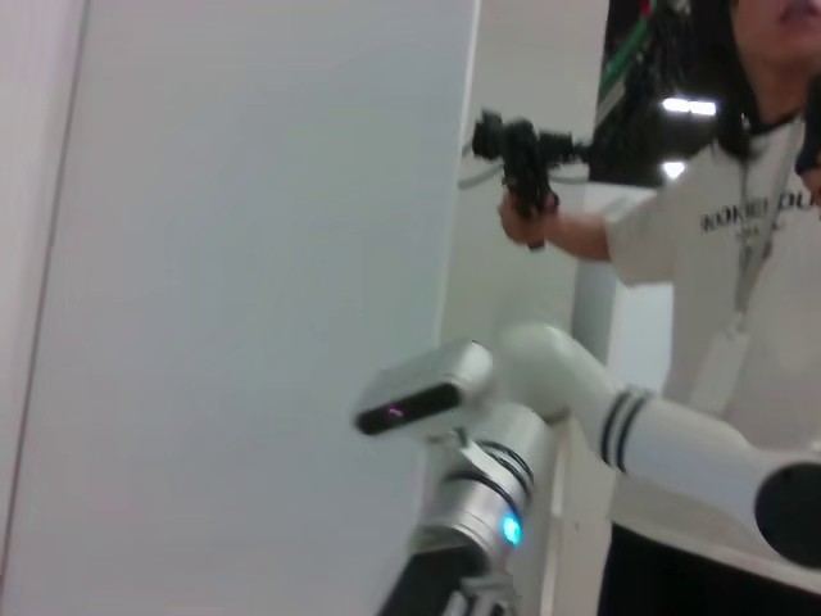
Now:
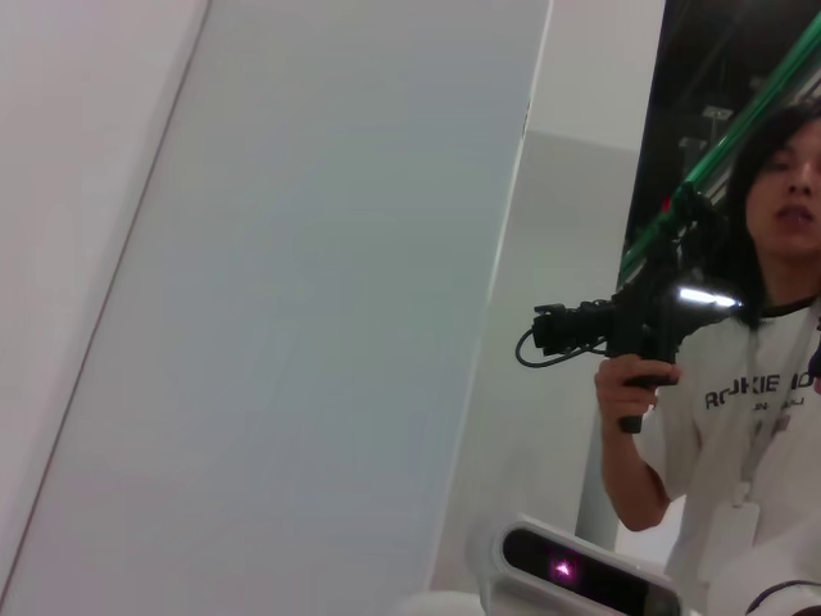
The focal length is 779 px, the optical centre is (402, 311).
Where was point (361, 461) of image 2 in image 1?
[345, 339]
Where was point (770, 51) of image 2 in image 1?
out of view
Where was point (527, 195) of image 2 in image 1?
[498, 23]
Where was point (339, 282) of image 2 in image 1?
[301, 157]
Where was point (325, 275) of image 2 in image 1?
[285, 150]
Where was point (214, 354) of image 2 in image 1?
[181, 246]
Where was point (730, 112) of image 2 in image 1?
out of view
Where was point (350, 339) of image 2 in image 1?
[320, 217]
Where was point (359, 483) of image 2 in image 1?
[346, 360]
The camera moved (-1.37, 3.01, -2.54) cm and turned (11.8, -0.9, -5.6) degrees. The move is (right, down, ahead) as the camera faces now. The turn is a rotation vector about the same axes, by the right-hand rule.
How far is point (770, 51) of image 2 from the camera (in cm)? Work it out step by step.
Match in image 1: out of view, so can't triangulate
Depth by eye ≈ 359.4 cm
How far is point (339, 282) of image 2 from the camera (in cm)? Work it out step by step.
Match in image 1: (301, 157)
Lens distortion: small
Corrected for the turn = (301, 157) rotated by (-11.8, 0.9, 5.6) degrees = (323, 311)
Disparity in y = 311 - 282 = 29 px
Pixels from centre = 311 - 311 = 0 px
Depth = (focal length * move down - pixels from centre * move ahead) / disparity = (779 * 3.01 - 0 * (-2.54)) / 29 = (2344.79 - 0) / 29 = 2344.79 / 29 = 80.9 cm
